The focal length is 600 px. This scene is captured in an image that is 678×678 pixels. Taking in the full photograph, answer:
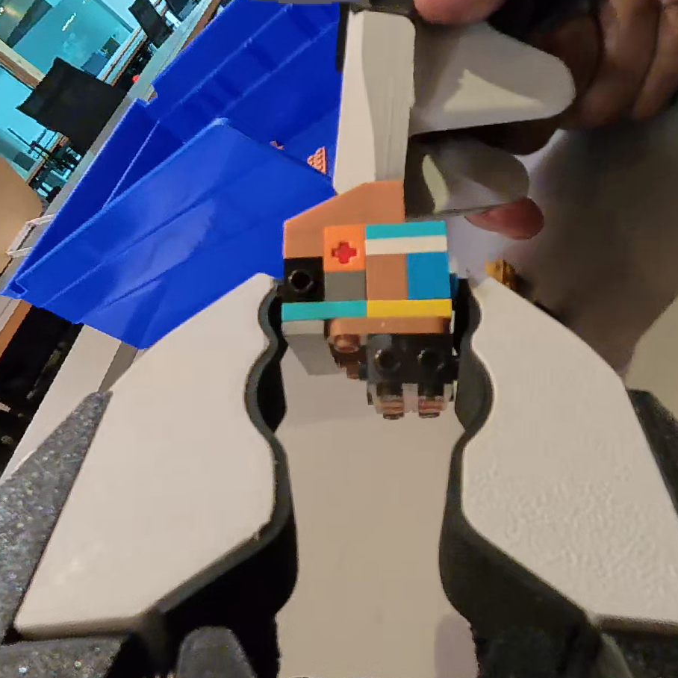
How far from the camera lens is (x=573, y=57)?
17.0cm

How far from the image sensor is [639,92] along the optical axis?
19.0 cm

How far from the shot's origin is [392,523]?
201mm

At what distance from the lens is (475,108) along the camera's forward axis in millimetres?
142

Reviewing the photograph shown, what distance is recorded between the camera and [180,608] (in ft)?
0.215

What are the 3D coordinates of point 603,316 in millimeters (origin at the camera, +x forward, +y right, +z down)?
(183, 83, -8)

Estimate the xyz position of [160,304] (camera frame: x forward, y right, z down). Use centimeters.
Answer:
(39.2, -11.3, -2.3)

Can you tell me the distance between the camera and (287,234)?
0.117 m

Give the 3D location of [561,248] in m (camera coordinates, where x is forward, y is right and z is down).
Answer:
(0.211, 0.080, -0.033)

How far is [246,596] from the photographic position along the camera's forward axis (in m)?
0.073

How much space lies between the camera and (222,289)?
360 mm

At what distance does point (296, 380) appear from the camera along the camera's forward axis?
0.966 feet
